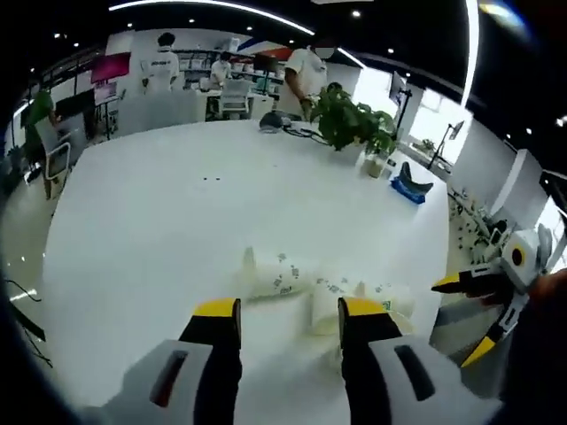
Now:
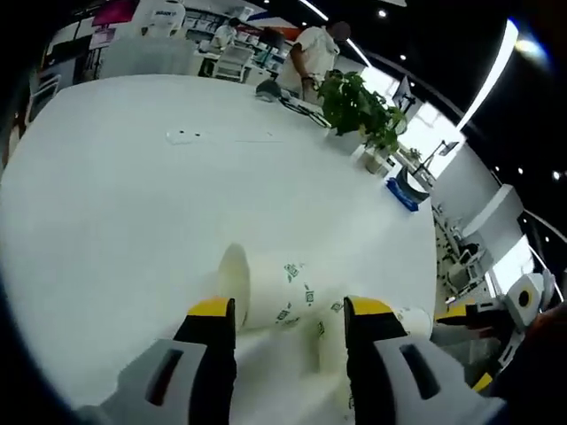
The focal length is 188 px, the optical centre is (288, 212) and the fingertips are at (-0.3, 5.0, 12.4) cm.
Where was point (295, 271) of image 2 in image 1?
[284, 256]
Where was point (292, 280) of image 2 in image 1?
[282, 261]
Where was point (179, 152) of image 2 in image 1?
[199, 193]
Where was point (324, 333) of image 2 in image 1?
[316, 303]
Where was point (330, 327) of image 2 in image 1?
[321, 299]
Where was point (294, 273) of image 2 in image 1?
[283, 257]
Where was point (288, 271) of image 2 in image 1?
[279, 257]
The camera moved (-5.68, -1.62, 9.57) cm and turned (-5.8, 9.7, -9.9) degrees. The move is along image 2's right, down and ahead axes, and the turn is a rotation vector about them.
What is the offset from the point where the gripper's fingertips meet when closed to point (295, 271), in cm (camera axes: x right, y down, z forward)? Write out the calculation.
Same point in image 1: (284, 256)
Lens distortion: small
With the camera's turn undone = (284, 256) rotated by (5.8, -9.7, 9.9) degrees = (246, 233)
Parallax in x = 246 - 295 = -49 px
Pixels from centre = 246 - 288 = -42 px
Depth = (focal length · move right - pixels from centre · move ahead) / parallax = (188 · (-5.68) - (-42) · 9.57) / (-49) = (-1067.84 - (-401.94)) / (-49) = -665.9 / (-49) = 13.6 cm
Right of the camera ≈ 0.5 cm
Down from the camera ≈ 4.5 cm
Offset = (right, down, depth) - fingertips = (0.5, 4.5, 13.6) - (-0.3, 5.0, 12.4) = (0.8, -0.5, 1.2) cm
Would closing now pinch that exact spot? maybe
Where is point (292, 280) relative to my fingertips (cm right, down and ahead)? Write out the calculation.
Same point in image 1: (282, 261)
Lens distortion: small
With the camera's turn undone = (282, 261) rotated by (5.8, -9.7, 9.9) degrees = (243, 238)
Parallax in x = 243 - 292 = -49 px
Pixels from centre = 243 - 288 = -45 px
Depth = (focal length · move right - pixels from centre · move ahead) / parallax = (188 · (-5.68) - (-45) · 9.57) / (-49) = (-1067.84 - (-430.65)) / (-49) = -637.19 / (-49) = 13.0 cm
Right of the camera ≈ 0.3 cm
Down from the camera ≈ 5.0 cm
Offset = (right, down, depth) - fingertips = (0.3, 5.0, 13.0) - (-0.3, 5.0, 12.4) = (0.6, 0.0, 0.6) cm
Would closing now pinch that exact spot? maybe
